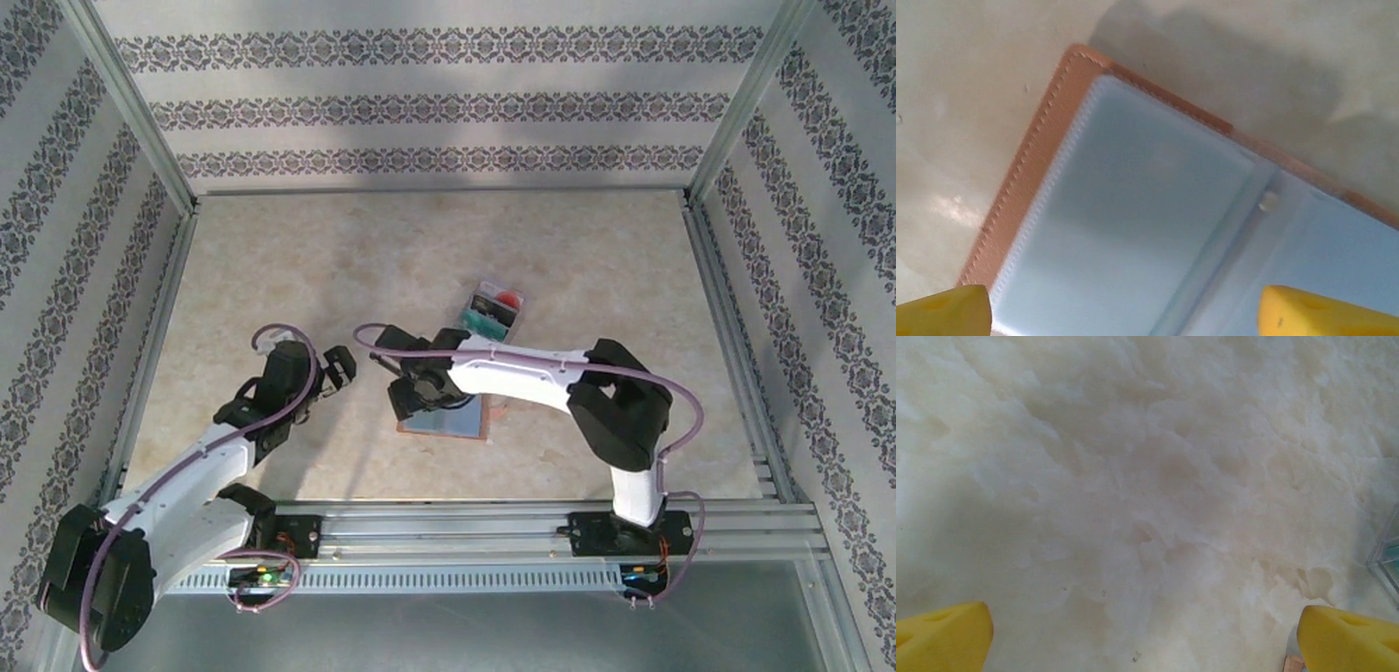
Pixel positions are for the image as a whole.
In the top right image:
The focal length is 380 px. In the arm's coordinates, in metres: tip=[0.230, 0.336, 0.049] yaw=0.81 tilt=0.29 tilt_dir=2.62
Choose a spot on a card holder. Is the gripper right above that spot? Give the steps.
Card holder: pixel (1133, 235)
Where the gripper would land: (1130, 254)
Offset right in the picture ~ 0.001 m
Offset up in the picture ~ 0.006 m
Picture right, in the arm's axes = (cos(yaw), sin(yaw)) = (cos(0.81), sin(0.81)) = (0.689, 0.724)
Picture up, in the arm's axes = (-sin(yaw), cos(yaw)) = (-0.724, 0.689)
Move = offset right * picture right + offset up * picture up = 0.001 * (0.689, 0.724) + 0.006 * (-0.724, 0.689) = (-0.004, 0.005) m
Target = tip + move = (0.230, 0.336) + (-0.004, 0.005) = (0.226, 0.341) m
Length of the move = sqrt((-0.004)**2 + 0.005**2) = 0.006 m
Lined up (within 0.02 m)? 0.006 < 0.02, so yes
